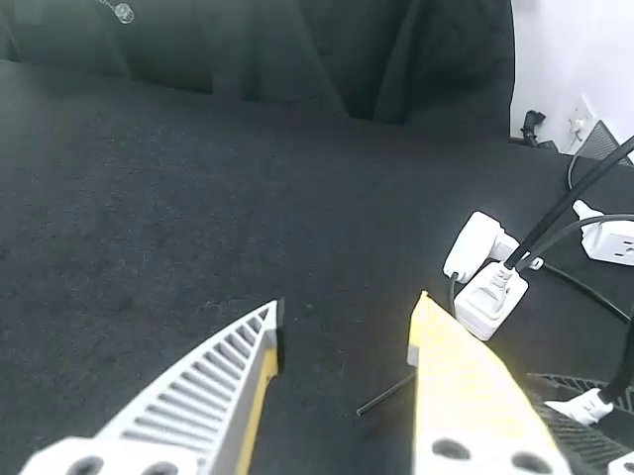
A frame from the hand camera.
What's the depth of the spot at pixel [452, 28] in this frame? Tell me briefly.
41.9 cm, roughly.
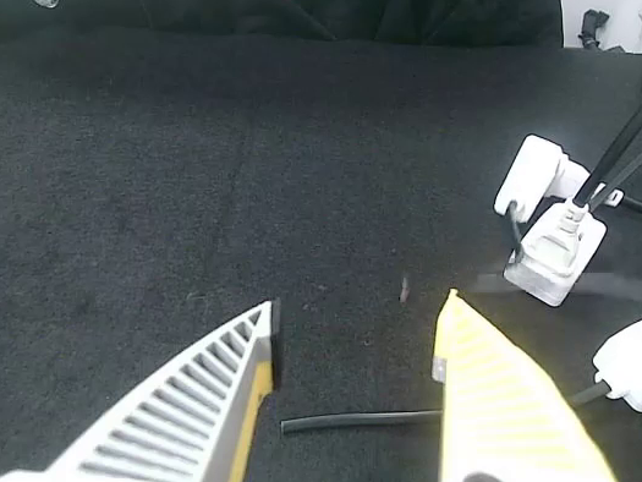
What's the depth of the spot at pixel [148, 38] in this frame? Tell me briefly.
41.5 cm, roughly.
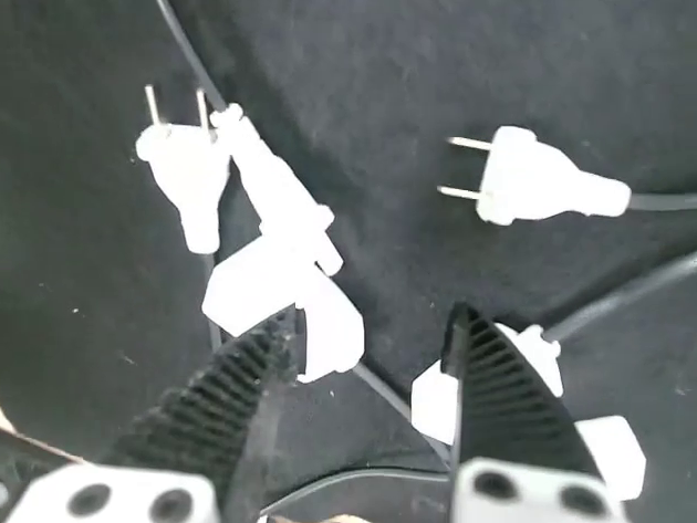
What's the depth of the spot at pixel [324, 291] in this frame? Tell me briefly.
15.6 cm, roughly.
